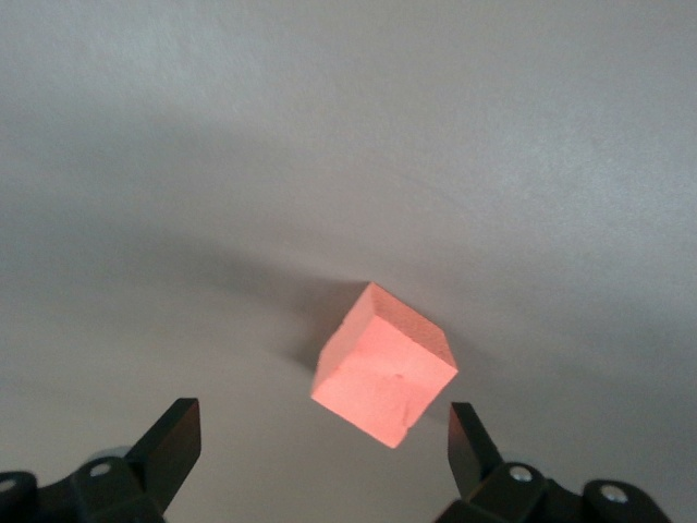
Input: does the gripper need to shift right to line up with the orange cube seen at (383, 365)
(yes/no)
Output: Yes
